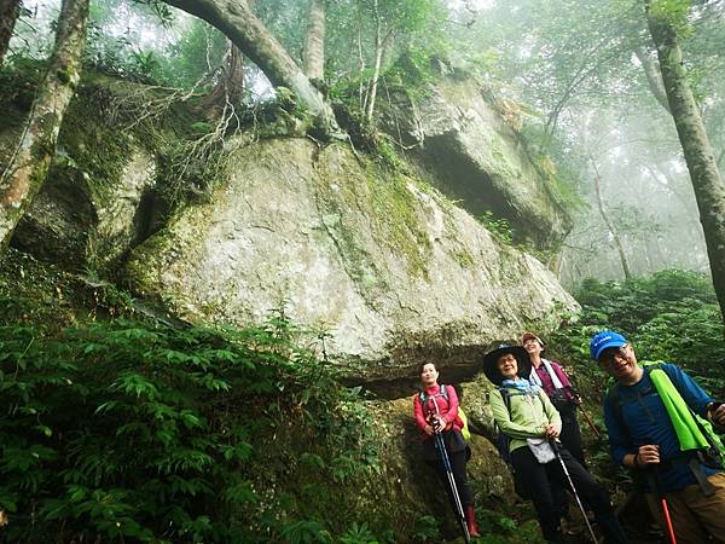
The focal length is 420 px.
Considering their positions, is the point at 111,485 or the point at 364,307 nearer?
the point at 111,485

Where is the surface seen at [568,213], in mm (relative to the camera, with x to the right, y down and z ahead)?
(6566, -1868, 13359)

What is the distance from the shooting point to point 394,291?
22.5 ft

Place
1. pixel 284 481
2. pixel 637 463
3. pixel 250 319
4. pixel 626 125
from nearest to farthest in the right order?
pixel 637 463 → pixel 284 481 → pixel 250 319 → pixel 626 125

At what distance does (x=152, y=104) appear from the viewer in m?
6.72

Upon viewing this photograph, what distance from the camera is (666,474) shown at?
3.12 metres

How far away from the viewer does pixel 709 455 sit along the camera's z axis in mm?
3098

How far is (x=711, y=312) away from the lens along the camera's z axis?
931cm

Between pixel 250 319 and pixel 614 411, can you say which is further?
pixel 250 319

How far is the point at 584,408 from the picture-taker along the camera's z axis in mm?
7348

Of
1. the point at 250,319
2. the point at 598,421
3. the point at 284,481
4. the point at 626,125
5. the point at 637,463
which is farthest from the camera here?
the point at 626,125

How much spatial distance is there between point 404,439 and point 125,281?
418 centimetres

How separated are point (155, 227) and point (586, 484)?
6164mm

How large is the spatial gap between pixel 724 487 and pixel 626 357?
1024mm

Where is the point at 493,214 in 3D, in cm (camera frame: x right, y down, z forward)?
(371, -162, 1185)

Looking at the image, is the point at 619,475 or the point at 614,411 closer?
the point at 614,411

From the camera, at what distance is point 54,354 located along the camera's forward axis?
3562 millimetres

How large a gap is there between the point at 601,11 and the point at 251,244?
1574 cm

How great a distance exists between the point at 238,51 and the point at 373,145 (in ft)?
10.9

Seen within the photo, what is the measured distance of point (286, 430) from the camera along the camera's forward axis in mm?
4730

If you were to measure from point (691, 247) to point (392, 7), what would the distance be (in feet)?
121

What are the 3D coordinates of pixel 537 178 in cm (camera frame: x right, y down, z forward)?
(542, -291, 1302)

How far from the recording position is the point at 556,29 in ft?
52.4
